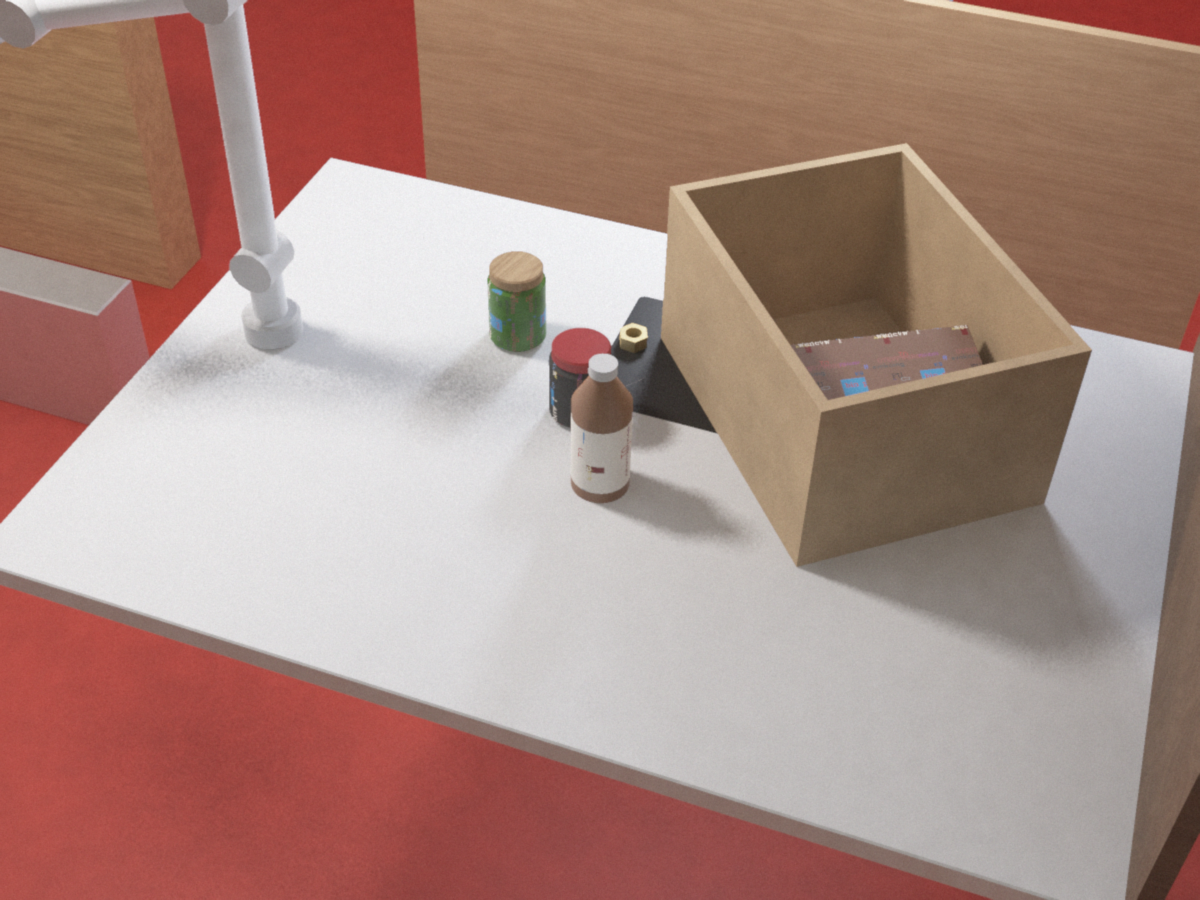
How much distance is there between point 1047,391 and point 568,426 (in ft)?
1.739

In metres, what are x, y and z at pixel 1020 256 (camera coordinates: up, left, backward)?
(0.283, -0.616, -2.246)

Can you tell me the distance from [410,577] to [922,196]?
735 millimetres

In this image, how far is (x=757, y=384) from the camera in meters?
1.608

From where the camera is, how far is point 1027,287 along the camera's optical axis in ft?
5.288

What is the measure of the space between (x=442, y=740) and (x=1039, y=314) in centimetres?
138.4

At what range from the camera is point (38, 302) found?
2934 mm

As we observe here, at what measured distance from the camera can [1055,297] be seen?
89.42 inches

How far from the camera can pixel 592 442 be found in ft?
5.304

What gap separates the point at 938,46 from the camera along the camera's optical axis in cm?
207.8

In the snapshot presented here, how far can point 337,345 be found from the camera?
1865 millimetres

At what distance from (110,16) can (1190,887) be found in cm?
201.1

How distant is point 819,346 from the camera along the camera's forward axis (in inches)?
66.28

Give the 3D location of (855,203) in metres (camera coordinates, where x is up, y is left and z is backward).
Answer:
(0.294, -0.305, -1.829)

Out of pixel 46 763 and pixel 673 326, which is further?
pixel 46 763

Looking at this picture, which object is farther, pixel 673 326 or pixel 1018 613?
pixel 673 326

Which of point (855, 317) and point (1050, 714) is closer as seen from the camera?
point (1050, 714)

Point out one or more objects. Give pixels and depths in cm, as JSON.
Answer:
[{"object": "nut", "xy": [633, 338], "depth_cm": 185.8}, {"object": "jar", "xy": [516, 301], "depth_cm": 180.2}]
